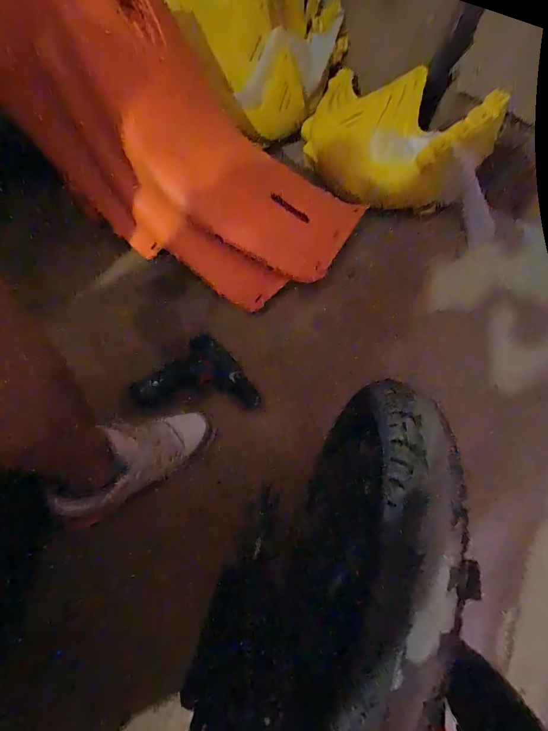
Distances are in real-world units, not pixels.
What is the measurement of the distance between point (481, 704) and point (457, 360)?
67.9cm

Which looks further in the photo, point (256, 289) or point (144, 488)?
point (256, 289)

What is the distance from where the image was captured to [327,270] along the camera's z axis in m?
0.771

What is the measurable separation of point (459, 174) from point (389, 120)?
0.204 meters

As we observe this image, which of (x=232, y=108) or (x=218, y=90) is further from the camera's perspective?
(x=232, y=108)

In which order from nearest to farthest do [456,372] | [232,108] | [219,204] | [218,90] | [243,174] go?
1. [218,90]
2. [232,108]
3. [243,174]
4. [219,204]
5. [456,372]

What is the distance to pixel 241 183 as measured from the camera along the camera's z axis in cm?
70.6

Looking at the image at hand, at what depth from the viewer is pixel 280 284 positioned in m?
0.754

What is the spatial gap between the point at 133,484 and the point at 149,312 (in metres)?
0.393

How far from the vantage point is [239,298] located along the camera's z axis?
2.506 feet

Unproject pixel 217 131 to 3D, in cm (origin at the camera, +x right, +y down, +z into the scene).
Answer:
(-8.3, -34.7, 55.0)

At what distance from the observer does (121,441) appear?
521 millimetres

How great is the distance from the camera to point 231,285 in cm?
75.4

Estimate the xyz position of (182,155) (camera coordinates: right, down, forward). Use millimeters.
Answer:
(-145, -334, 588)

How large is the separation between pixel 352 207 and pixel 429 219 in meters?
0.239

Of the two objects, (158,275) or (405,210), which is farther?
(405,210)

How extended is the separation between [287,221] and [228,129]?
0.253m

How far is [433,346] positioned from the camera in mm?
852

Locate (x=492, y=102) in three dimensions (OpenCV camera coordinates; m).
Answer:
(0.433, -0.521, 0.734)

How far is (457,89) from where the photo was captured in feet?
2.936

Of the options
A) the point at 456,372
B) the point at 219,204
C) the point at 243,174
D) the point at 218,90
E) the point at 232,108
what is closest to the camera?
the point at 218,90

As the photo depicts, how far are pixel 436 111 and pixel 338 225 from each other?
1.587 feet

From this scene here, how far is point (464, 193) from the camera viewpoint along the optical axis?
87.6 centimetres
